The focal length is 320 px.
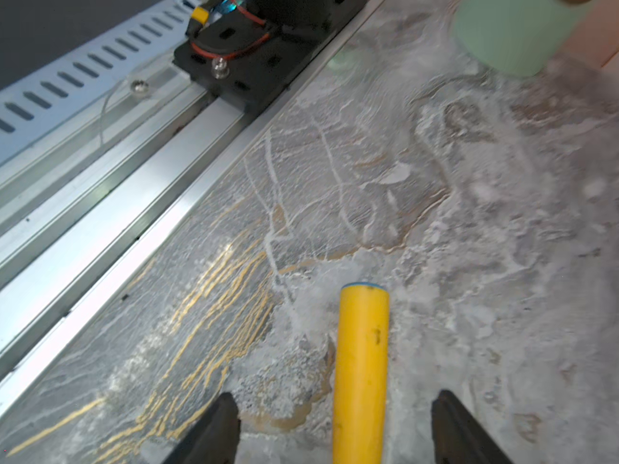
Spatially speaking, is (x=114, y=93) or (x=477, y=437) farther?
(x=114, y=93)

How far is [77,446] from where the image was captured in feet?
0.45

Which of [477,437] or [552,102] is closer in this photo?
[477,437]

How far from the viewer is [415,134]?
0.812 ft

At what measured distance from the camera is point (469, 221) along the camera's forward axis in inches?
8.52

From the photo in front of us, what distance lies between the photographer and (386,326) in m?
0.15

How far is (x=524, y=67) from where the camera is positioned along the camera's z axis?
0.946 ft

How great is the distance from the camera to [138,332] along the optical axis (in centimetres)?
15.7

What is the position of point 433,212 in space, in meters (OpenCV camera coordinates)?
(0.086, -0.013, 0.214)

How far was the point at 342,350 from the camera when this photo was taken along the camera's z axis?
145mm

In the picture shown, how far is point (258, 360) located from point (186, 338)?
0.04 m

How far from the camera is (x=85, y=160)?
0.19 meters

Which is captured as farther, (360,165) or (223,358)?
(360,165)

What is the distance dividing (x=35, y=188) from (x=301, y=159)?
0.473 ft

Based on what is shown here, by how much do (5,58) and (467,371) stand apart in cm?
32.6

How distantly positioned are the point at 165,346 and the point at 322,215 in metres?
0.10

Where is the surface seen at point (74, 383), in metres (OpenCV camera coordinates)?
(-0.098, 0.059, 0.145)

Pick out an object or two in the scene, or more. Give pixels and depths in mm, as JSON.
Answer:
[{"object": "metal rail", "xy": [96, 223], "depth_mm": 178}, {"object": "handle", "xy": [361, 367], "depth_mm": 138}]
